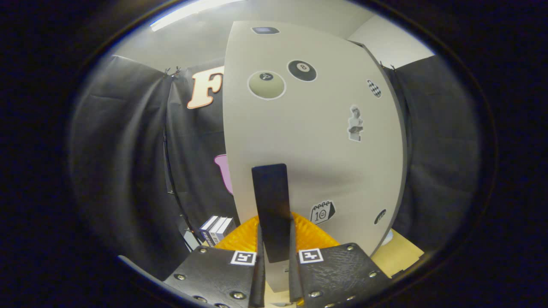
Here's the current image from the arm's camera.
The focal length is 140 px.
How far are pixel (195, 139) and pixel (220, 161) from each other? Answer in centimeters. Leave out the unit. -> 21
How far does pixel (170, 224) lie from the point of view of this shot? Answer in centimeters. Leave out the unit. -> 62
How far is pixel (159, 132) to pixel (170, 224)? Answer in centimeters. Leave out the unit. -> 68
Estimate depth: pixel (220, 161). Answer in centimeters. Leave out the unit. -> 70
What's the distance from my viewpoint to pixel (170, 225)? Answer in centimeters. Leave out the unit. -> 62
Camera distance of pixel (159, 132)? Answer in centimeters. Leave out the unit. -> 62
